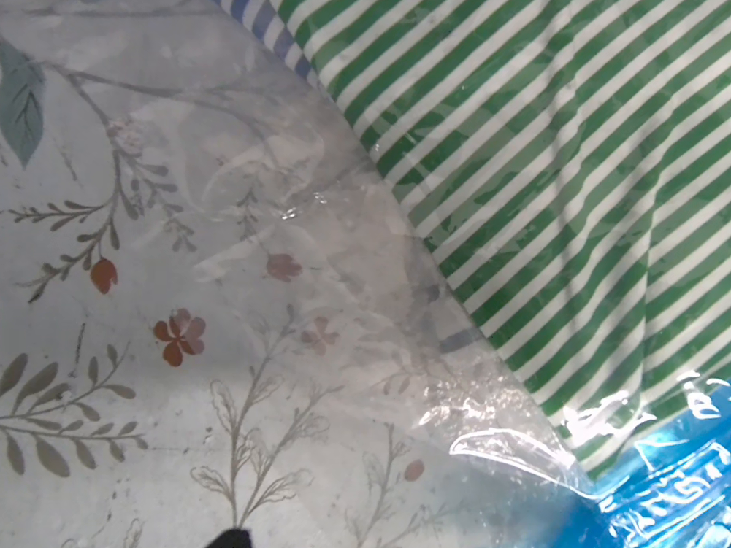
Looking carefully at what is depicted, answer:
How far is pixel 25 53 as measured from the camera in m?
0.20

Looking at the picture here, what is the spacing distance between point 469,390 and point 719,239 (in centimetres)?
10.4

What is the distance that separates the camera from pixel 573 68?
0.15 m

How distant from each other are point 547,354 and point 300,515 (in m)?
0.10

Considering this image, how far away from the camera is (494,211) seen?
16.0 cm

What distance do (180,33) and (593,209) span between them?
0.520ft

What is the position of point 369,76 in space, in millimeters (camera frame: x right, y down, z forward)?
(3, -62, 168)

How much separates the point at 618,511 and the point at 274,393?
12.6cm

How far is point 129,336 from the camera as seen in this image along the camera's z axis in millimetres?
190

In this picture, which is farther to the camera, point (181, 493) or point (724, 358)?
point (181, 493)

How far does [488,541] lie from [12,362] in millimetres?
167

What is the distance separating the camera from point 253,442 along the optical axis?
18.3 centimetres

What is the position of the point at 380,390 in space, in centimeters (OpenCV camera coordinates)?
(0.7, 3.9, 18.0)

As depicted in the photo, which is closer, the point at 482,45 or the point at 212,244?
the point at 482,45

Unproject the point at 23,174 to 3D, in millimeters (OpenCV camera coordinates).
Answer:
(-109, -31, 199)

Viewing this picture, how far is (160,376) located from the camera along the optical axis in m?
0.19

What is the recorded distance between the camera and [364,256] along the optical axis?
18.5cm

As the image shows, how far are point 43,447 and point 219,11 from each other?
5.93 inches

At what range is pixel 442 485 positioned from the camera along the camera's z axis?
6.87 inches

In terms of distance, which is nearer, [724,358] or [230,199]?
[724,358]

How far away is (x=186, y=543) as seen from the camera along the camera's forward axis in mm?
182
